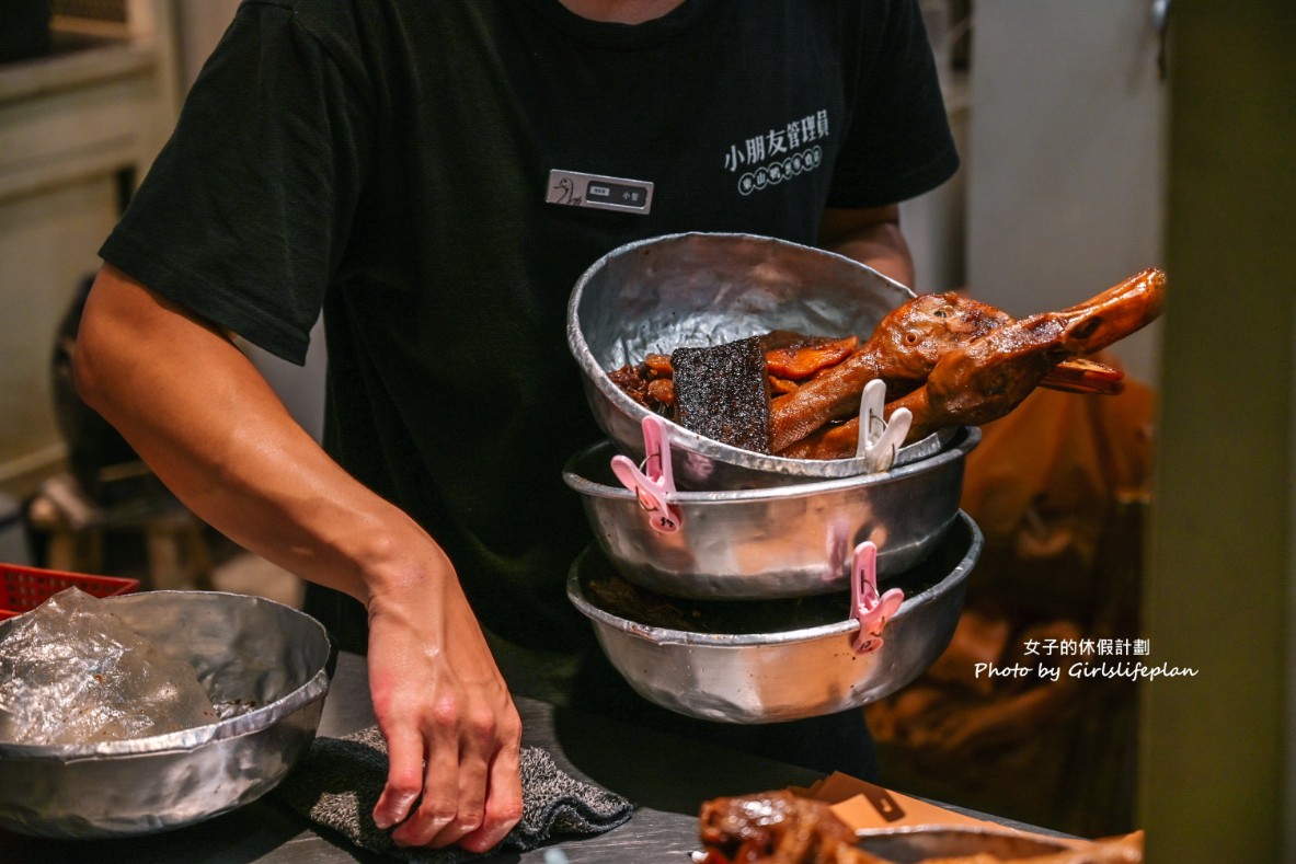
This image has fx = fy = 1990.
Q: depth of the stainless steel bowl near <770, 654>
A: Approximately 44.7 inches.
Q: How far away does the pink plastic clip near <652, 476> sit from the point where this was shot?
A: It's about 45.0 inches away.
Q: I'm curious how wide the pink plastic clip near <652, 476> is.
A: I'd estimate 1.2 inches.
Q: Let me know the length of the pink plastic clip near <652, 476>.
A: Probably 2.6 inches.
Q: Please tell me how long the name badge on shirt near <599, 192> is.
A: About 2.7 inches.
